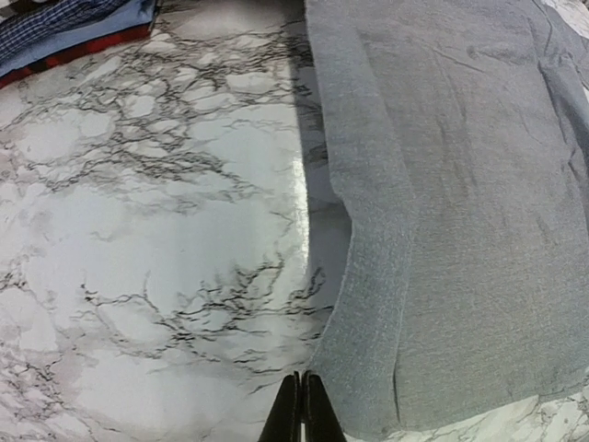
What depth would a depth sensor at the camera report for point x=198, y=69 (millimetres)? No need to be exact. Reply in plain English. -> Estimated at 226 millimeters.
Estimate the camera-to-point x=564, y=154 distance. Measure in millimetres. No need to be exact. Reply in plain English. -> About 226 millimeters from the camera.
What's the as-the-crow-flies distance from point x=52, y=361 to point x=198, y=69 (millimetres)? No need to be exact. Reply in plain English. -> approx 260 millimeters
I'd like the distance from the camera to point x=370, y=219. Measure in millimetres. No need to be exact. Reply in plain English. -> The depth is 182 millimeters.
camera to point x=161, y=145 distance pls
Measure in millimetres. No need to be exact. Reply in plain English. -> The camera is 209 millimeters from point x=161, y=145.
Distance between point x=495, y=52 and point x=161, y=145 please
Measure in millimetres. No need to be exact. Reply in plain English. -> I get 336 millimeters.
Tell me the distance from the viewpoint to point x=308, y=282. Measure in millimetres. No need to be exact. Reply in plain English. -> Its depth is about 194 millimeters.
